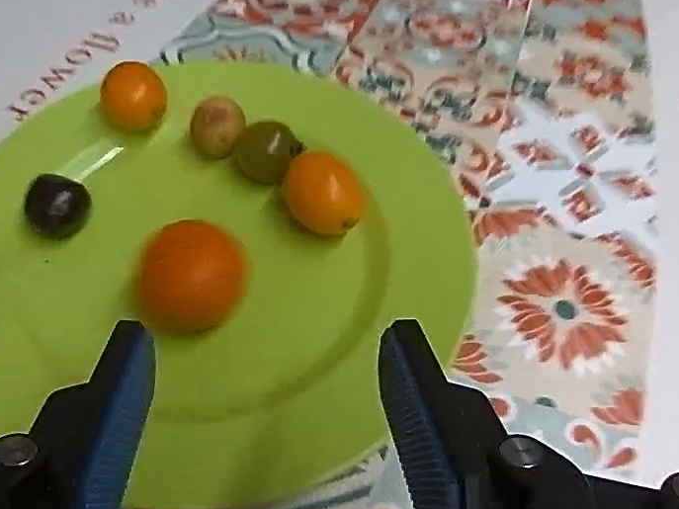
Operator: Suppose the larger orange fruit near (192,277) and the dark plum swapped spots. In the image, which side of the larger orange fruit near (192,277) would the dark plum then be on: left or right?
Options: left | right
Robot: right
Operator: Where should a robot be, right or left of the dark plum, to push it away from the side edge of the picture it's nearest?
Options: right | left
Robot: left
